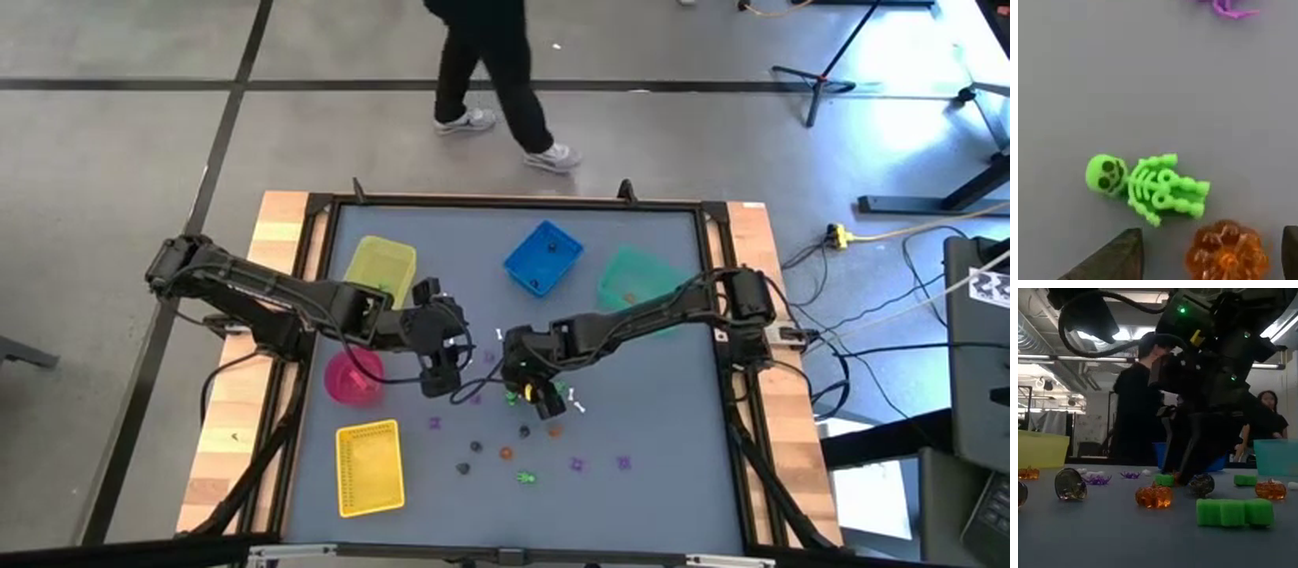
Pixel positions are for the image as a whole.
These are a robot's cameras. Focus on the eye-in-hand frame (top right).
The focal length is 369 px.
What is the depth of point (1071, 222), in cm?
11.0
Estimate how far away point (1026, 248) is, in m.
0.11
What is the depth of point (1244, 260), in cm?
10.4
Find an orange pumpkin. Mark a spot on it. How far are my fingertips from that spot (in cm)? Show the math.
Where the fingertips would meet: pixel (1212, 251), depth ≈ 10.9 cm
Orange pumpkin: pixel (1228, 257), depth ≈ 10.3 cm
Forward = object depth - fingertip depth = 10.3 - 10.9 = -0.6 cm
Right of the fingertips ≈ 0.4 cm
Down from the fingertips ≈ 0.1 cm
Straight-line distance = √(forward² + right² + down²) = √((-0.6)² + 0.4² + 0.1²) = 0.7 cm
